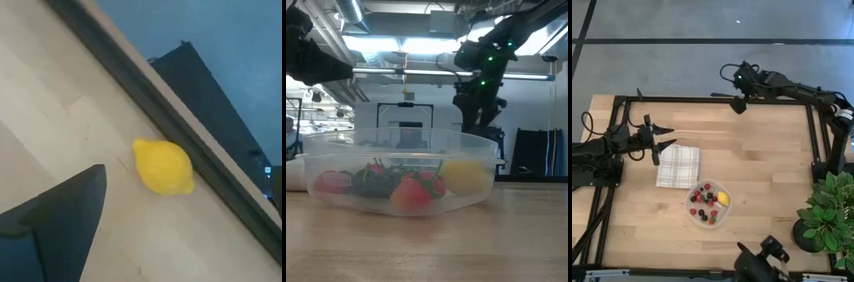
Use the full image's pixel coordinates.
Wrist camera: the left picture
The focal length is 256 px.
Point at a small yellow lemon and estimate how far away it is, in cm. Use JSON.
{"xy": [163, 166], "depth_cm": 19.5}
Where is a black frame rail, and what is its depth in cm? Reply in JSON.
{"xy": [169, 128], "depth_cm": 21.7}
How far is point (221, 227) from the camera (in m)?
0.231
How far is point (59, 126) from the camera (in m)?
0.210
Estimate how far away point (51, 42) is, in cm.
21.6
